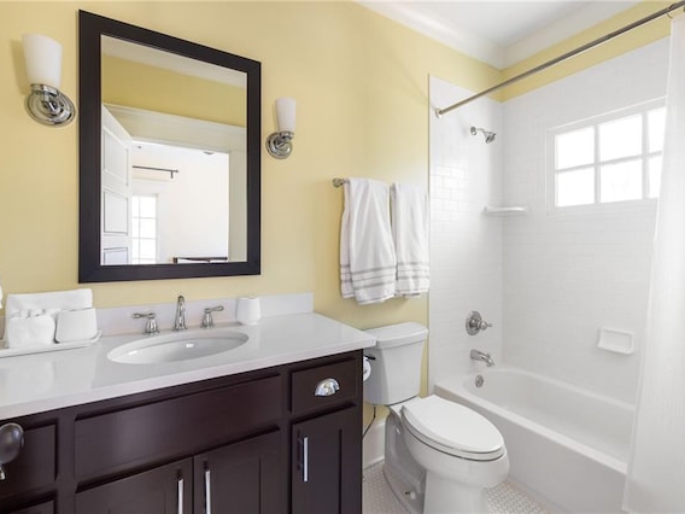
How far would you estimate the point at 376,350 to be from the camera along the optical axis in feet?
5.61

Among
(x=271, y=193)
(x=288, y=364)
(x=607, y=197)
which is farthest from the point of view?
(x=607, y=197)

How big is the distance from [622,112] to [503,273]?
1211mm

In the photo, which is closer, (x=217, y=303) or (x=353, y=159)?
(x=217, y=303)

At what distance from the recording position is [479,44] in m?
2.34

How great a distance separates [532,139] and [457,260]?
100 centimetres

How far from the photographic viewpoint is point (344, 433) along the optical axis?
4.05 feet

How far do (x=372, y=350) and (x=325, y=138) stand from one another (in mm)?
1126

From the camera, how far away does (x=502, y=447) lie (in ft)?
4.41

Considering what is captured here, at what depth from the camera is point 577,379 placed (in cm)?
212

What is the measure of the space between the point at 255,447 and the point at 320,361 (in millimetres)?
318

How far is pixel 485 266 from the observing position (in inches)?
96.8

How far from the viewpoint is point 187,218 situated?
1487 millimetres

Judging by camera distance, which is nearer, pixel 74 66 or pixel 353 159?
pixel 74 66

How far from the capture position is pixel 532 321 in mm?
2366

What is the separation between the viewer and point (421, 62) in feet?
6.97

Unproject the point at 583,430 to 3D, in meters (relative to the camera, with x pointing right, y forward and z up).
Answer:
(1.46, 2.03, -1.05)

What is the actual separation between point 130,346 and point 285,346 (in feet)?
1.80

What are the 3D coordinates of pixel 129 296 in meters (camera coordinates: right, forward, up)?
(-0.84, 1.37, -0.15)

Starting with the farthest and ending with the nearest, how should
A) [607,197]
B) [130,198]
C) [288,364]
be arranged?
[607,197] > [130,198] > [288,364]

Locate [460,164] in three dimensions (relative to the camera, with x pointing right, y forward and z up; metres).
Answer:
(0.80, 2.31, 0.63)

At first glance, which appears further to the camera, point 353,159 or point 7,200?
point 353,159

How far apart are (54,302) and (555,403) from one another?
8.77 ft
